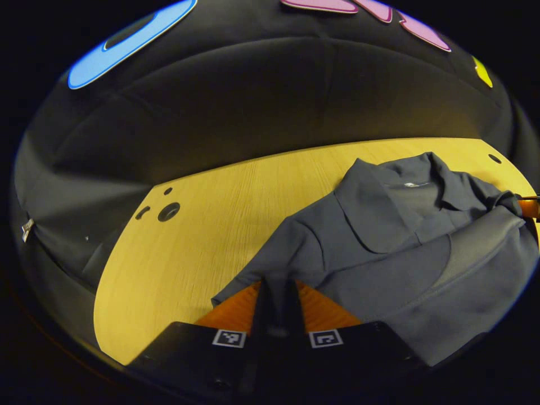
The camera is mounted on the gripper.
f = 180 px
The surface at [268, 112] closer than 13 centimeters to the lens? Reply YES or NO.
NO

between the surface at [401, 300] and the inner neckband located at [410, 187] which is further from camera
inner neckband located at [410, 187]

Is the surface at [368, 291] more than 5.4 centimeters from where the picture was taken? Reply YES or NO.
YES

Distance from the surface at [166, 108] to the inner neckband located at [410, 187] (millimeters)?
405

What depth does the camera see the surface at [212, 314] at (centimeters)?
8

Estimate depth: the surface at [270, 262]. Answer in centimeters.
16

